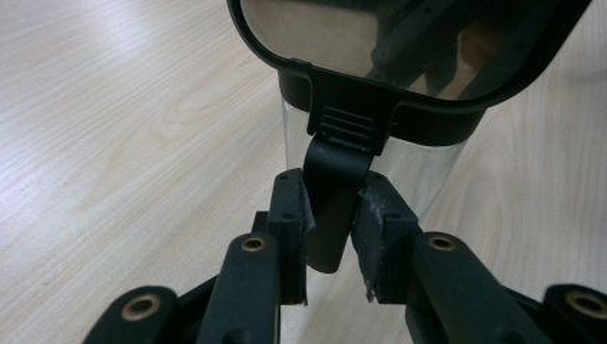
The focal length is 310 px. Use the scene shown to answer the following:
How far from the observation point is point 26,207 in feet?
0.544

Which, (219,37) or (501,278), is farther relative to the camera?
(219,37)

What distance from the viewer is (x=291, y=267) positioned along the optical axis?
0.073m

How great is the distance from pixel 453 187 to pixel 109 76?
265 millimetres

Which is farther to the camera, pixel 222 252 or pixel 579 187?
pixel 579 187

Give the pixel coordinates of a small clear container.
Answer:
(428, 168)

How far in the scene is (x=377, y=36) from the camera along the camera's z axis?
0.065 m

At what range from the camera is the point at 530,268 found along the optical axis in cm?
14.4

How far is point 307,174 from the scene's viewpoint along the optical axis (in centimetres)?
8.0

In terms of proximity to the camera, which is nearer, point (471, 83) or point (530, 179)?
point (471, 83)

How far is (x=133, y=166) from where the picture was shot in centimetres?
18.5

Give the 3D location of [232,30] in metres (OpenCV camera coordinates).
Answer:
(-0.069, -0.137, 0.299)

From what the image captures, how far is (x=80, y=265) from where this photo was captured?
145mm

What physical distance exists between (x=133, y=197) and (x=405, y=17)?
0.164 meters

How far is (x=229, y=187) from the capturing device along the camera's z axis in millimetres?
175

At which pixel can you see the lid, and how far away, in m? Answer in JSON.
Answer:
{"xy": [423, 43], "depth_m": 0.062}

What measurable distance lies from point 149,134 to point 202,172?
54 mm

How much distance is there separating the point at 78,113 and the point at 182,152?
9.2 cm

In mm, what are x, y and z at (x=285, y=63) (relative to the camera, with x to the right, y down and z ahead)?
(-5, -27, 78)
